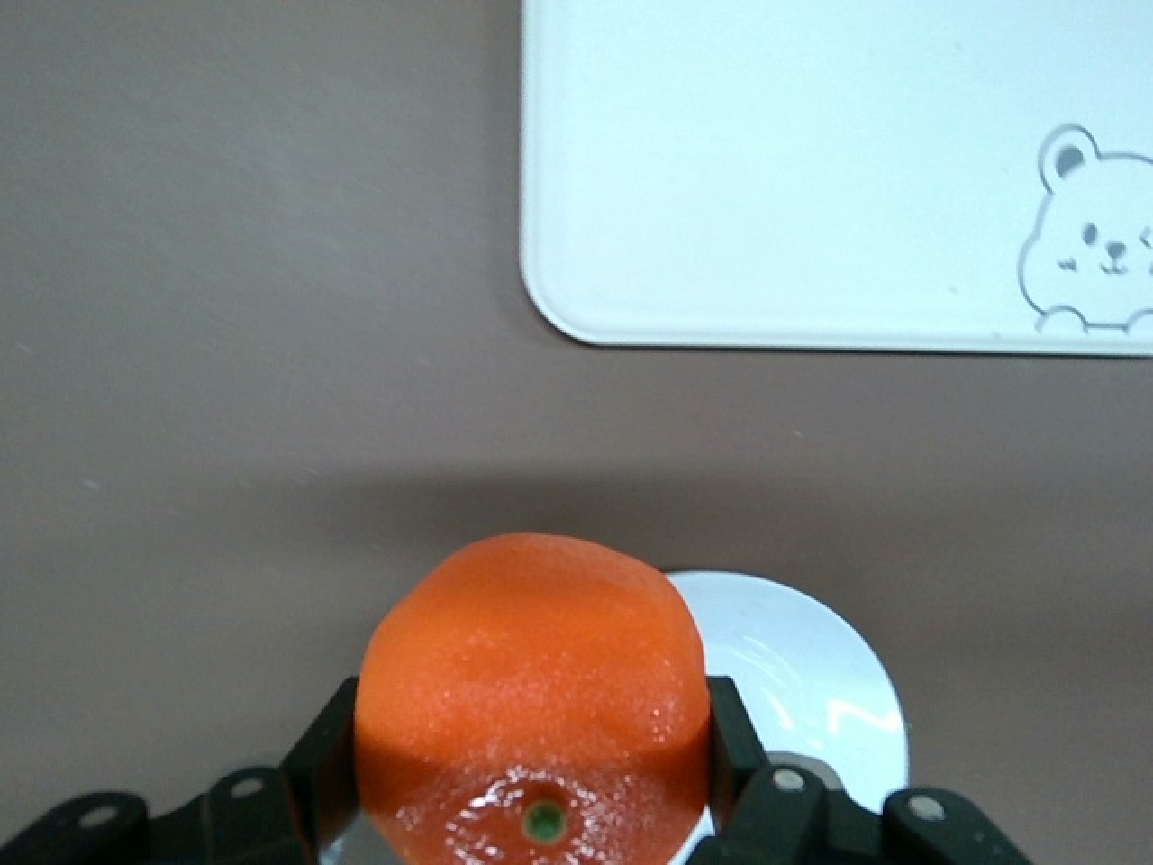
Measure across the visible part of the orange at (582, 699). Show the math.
True span ≈ 7.1 cm
Edge pixels: (357, 699), (708, 699)
Span in the image = 708 - 357 = 351 px
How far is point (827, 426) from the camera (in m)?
0.334
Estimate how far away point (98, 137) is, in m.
0.255
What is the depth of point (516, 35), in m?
0.282
